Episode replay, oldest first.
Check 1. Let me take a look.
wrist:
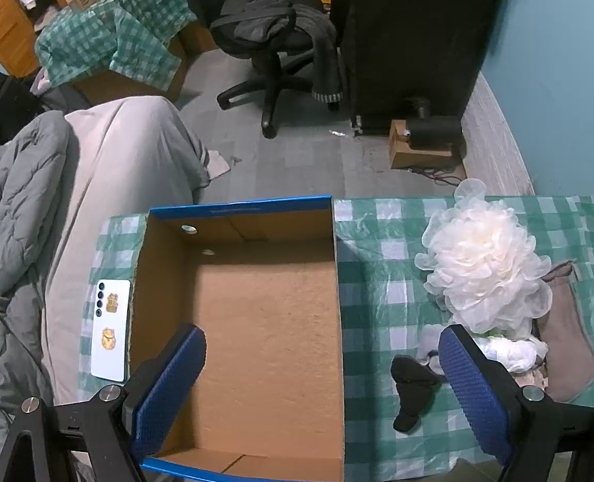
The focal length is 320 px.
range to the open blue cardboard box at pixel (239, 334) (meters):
0.395
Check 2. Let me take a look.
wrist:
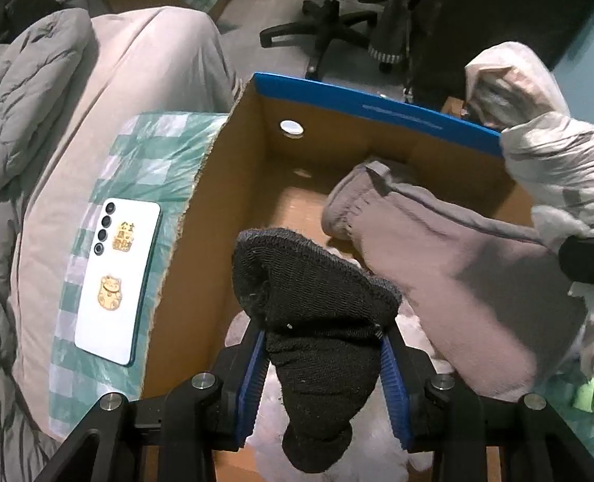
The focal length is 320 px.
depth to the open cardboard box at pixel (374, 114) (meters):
0.202
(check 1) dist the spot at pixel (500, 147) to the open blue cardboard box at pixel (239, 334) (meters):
0.957
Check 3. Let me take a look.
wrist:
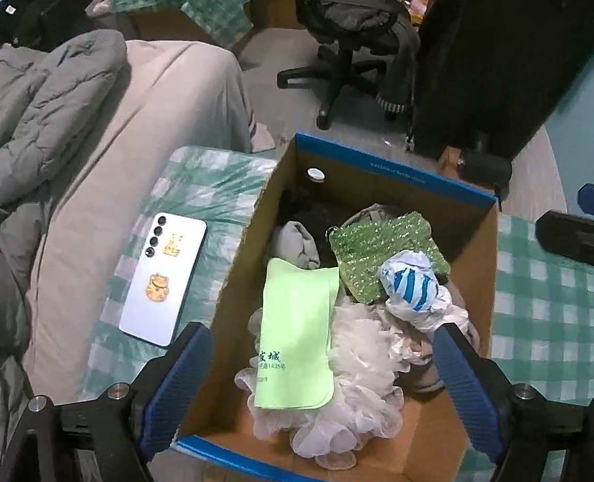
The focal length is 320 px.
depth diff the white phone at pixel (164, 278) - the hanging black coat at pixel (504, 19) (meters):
-0.243
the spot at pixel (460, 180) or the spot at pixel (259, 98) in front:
spot at pixel (460, 180)
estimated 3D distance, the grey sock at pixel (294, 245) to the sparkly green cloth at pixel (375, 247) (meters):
0.078
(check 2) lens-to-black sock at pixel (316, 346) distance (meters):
0.094
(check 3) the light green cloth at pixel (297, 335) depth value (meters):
0.212
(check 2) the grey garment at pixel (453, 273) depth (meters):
0.177
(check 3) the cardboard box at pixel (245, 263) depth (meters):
0.267
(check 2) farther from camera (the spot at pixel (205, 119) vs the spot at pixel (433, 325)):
spot at pixel (205, 119)
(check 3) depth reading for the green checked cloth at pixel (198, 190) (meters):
0.392
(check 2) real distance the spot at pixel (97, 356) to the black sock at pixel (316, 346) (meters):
0.258
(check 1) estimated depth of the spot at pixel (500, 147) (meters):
0.840
